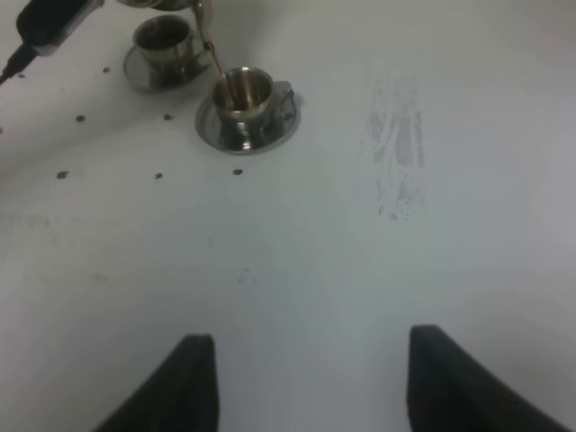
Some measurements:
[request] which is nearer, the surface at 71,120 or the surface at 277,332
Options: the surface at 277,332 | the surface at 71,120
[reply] the surface at 277,332
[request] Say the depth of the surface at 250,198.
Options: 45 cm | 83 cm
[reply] 45 cm
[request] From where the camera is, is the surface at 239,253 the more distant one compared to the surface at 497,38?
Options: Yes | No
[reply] No
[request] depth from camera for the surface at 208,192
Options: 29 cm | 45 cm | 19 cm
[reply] 45 cm
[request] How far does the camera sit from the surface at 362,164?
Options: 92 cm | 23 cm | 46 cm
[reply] 46 cm
